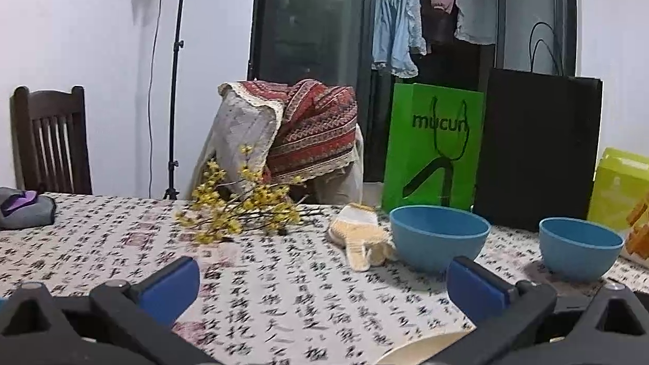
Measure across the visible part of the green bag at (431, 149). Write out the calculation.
True size ≈ 19.6 cm
Edges: (387, 145), (478, 155)
Apparent size = sqrt((478 - 387)^2 + (155 - 145)^2) = 92 px
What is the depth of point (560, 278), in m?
0.51
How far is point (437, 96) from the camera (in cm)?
73.9
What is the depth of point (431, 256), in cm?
49.6
